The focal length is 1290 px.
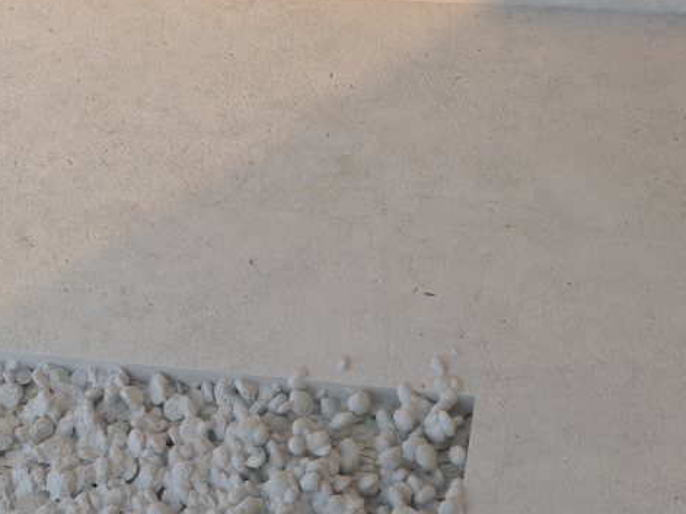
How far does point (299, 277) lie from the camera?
7.86ft

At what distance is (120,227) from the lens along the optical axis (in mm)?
2514

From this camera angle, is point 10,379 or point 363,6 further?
point 363,6

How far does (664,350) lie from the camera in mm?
2223

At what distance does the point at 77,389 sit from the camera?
2294mm

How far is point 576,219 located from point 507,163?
0.65ft

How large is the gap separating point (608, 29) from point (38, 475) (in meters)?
1.54

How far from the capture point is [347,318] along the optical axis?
7.60 feet

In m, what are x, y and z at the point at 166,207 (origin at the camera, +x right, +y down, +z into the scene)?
(-0.34, -0.09, 2.55)

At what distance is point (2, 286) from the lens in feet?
7.96

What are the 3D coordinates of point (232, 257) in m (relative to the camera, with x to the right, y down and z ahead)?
(-0.21, 0.00, 2.44)

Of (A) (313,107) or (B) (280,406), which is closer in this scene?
(B) (280,406)

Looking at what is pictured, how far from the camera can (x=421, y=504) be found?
2.05 m

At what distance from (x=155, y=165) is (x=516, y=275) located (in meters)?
0.77

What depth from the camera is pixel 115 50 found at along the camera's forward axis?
2897mm

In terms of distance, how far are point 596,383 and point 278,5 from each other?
49.0 inches

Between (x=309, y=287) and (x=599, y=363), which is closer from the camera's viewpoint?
(x=599, y=363)

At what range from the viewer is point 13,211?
2.56 m

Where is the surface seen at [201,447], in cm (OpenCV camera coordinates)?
(-24, 32, 217)

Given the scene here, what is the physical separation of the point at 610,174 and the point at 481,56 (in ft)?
1.44

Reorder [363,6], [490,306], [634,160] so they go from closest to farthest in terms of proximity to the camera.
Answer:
[490,306] → [634,160] → [363,6]

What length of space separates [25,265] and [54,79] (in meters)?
0.55

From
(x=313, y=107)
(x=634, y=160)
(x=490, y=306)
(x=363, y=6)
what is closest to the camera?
(x=490, y=306)
